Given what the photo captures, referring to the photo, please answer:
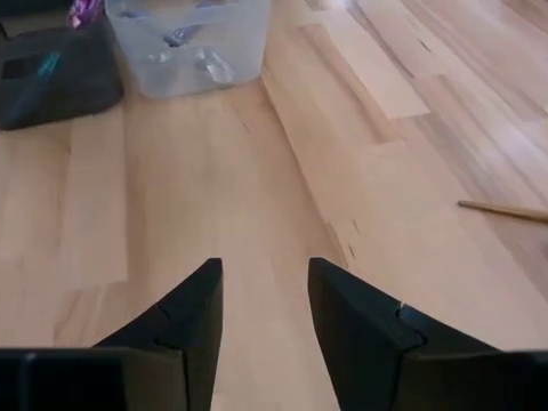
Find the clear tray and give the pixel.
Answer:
(187,41)

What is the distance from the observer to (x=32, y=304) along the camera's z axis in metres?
0.220

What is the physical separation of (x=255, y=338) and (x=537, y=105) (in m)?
0.339

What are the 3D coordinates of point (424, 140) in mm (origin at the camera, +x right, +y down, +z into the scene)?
(127, -55, 329)

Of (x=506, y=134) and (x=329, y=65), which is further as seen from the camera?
(x=329, y=65)

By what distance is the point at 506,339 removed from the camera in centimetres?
22.8

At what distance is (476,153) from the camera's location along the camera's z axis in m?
0.323

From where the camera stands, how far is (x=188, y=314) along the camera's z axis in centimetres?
6.8

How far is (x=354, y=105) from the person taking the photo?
355mm

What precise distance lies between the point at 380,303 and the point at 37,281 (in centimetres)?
23.7

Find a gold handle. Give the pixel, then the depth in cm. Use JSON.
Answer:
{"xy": [518, 210], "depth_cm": 28.6}

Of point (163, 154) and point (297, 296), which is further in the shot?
point (163, 154)

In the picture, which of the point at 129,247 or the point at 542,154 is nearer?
the point at 129,247

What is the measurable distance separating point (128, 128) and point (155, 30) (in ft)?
0.286

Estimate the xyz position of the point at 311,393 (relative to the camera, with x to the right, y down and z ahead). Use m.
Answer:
(0.020, 0.102, 0.202)

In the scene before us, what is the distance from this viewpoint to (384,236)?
267 millimetres

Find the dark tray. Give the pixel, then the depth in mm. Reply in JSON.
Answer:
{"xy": [23, 69], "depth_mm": 277}

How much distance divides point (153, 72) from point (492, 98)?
12.48 inches

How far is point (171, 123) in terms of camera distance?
0.329 m

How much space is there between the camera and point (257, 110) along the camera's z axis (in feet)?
1.132
